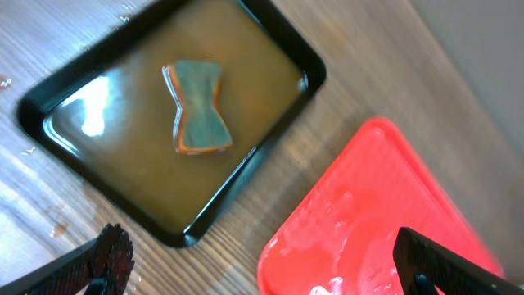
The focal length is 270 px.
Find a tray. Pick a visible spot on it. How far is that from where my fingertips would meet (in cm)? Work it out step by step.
Where the fingertips would meet: at (259, 242), depth ≈ 9.5 cm
Tray: at (175, 212), depth ≈ 27.4 cm
Ahead = object depth - fingertip depth = 27.4 - 9.5 = 17.9 cm
Right of the fingertips ≈ -8.9 cm
Down from the fingertips ≈ 3.3 cm
Distance = √(ahead² + right² + down²) = √(17.9² + (-8.9)² + 3.3²) = 20.3 cm
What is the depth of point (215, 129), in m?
0.273
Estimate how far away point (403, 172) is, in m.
0.412
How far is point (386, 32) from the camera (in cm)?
43.8
